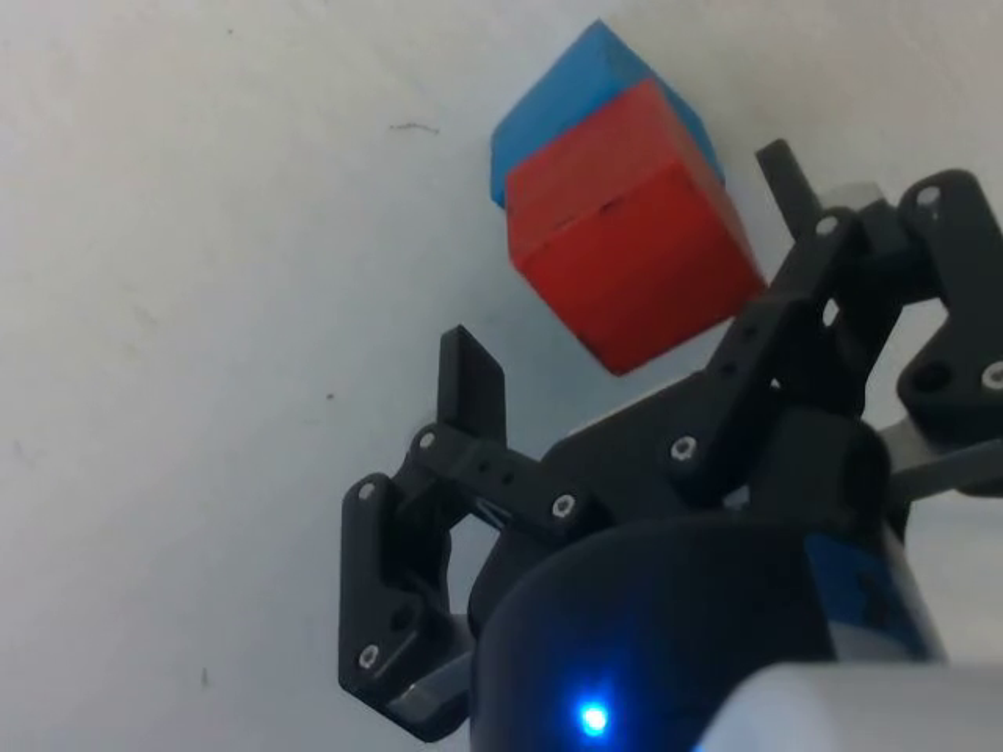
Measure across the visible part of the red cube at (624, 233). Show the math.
Real span ≈ 6.6 cm
Opposite edges: (560, 136), (691, 335)
Apparent span = √((691 − 560)² + (335 − 136)²) = 238 px
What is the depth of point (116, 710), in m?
0.538
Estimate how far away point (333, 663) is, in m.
0.514
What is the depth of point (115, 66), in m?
0.306
